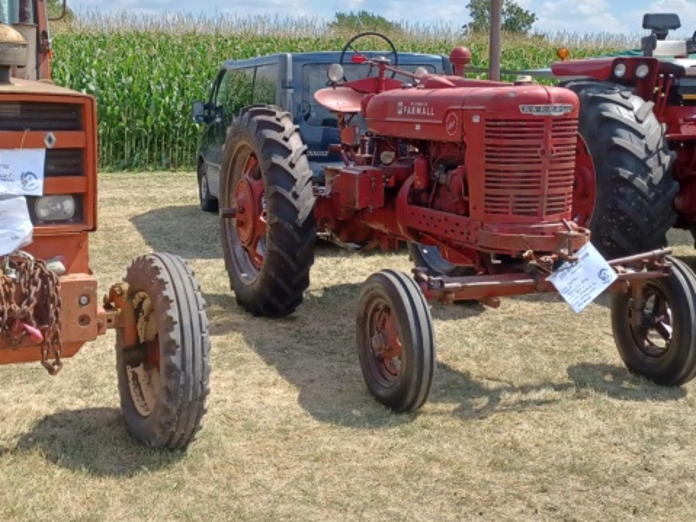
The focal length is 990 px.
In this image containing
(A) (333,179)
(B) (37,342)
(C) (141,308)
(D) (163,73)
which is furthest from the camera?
(D) (163,73)

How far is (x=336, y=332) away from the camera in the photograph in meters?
5.74

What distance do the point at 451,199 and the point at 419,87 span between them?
85 cm

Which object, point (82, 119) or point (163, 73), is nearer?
point (82, 119)

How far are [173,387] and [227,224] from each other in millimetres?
2983

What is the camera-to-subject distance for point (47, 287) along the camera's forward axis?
3231 mm

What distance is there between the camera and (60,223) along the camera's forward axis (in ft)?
11.2

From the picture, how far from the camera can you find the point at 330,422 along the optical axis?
4.26m

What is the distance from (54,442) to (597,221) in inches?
124

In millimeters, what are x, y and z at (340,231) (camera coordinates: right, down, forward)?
(-45, -176, 5980)

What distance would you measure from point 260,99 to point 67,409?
4906mm

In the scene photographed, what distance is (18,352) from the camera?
10.8 ft

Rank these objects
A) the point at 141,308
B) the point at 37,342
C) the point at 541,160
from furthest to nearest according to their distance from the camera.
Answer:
the point at 541,160
the point at 141,308
the point at 37,342

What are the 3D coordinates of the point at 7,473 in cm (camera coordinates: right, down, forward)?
(-125, 78, 362)

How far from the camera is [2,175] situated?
323 cm

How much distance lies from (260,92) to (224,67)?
4.54 ft

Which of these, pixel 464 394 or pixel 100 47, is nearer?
pixel 464 394

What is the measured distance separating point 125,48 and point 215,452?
12712 mm

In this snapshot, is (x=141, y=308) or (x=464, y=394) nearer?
(x=141, y=308)

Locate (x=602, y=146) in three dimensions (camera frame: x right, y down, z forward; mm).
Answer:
(1398, -637, 5555)

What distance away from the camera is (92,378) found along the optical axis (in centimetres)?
470

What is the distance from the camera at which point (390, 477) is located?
146 inches

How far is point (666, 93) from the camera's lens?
23.3 feet
